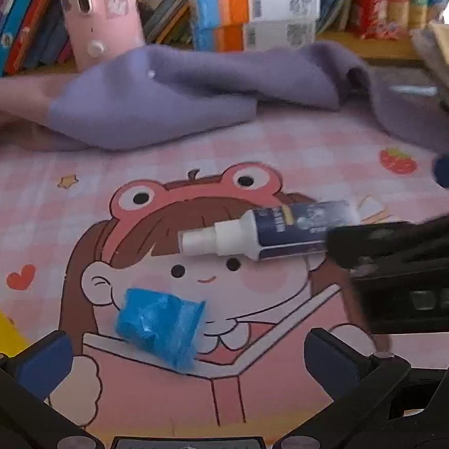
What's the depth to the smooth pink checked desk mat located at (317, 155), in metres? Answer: 0.321 metres
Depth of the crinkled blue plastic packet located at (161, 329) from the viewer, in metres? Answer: 0.206 metres
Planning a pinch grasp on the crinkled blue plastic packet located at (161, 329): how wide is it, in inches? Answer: 1.8 inches
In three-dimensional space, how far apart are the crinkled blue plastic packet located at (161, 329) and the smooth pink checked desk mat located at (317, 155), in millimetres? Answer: 213 millimetres
